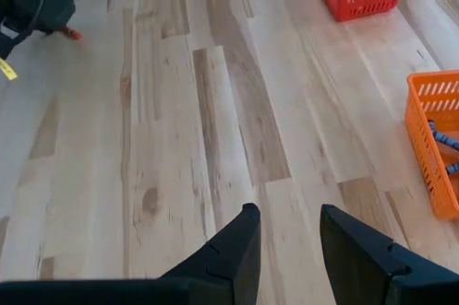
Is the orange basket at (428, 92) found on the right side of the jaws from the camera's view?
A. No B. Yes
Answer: B
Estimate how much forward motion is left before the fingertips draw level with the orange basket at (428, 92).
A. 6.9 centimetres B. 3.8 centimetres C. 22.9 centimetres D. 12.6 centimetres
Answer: C
